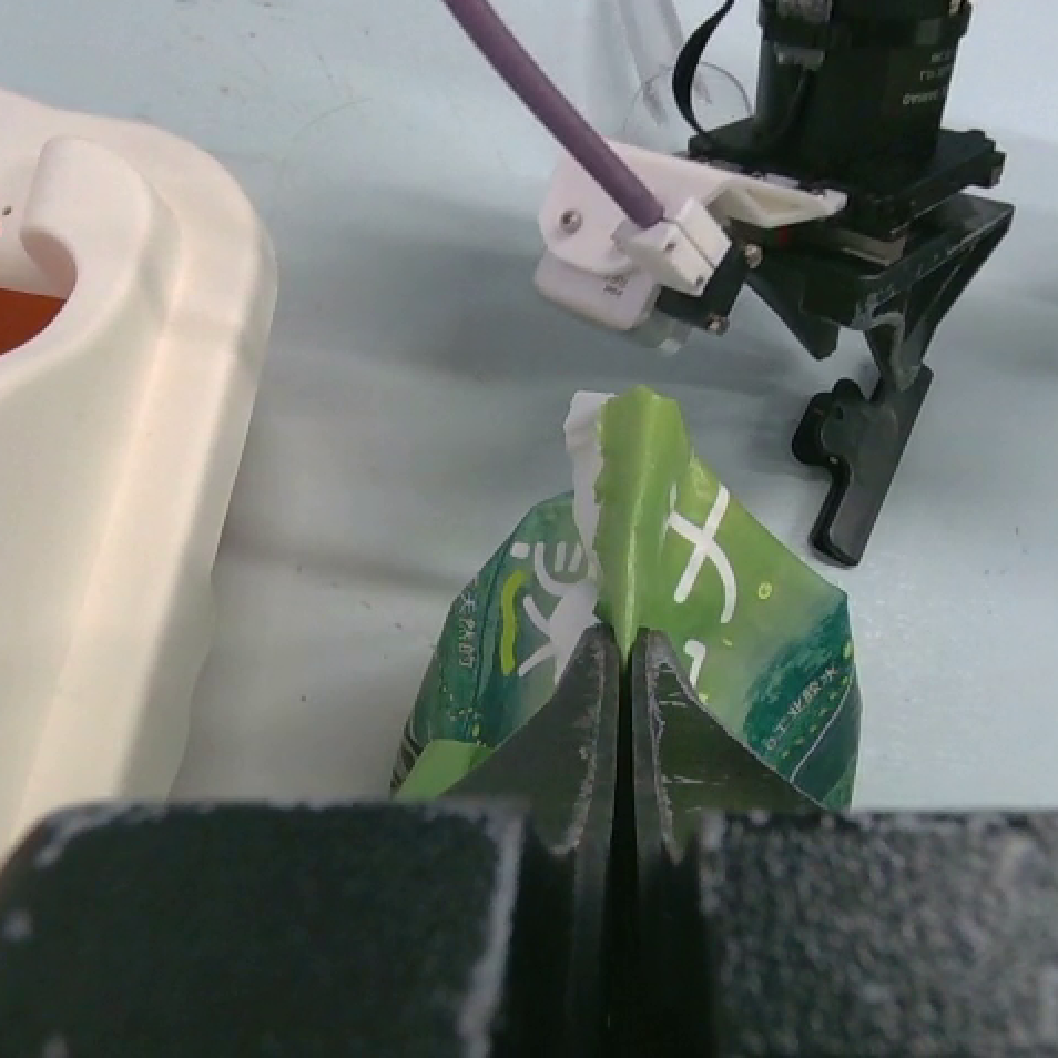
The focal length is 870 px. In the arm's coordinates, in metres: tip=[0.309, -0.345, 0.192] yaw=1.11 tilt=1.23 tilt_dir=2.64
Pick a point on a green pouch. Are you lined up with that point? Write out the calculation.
Green pouch: pixel (650, 546)
Where the gripper would land if lowered vertically: (585, 750)
Gap right in the picture ≈ 0.006 m
Gap up in the picture ≈ 0.020 m
Picture right, in the arm's axes = (cos(yaw), sin(yaw)) = (cos(1.11), sin(1.11)) = (0.445, 0.896)
Picture up, in the arm's axes = (-sin(yaw), cos(yaw)) = (-0.896, 0.445)
Move = gap right × picture right + gap up × picture up = 0.006 × (0.445, 0.896) + 0.020 × (-0.896, 0.445) = (-0.015, 0.014) m
Goal = tip + move = (0.309, -0.345) + (-0.015, 0.014) = (0.294, -0.331) m
Length of the move = √((-0.015)² + 0.014²) = 0.021 m
Lined up (within 0.02 m)? 0.021 ≥ 0.02, so no
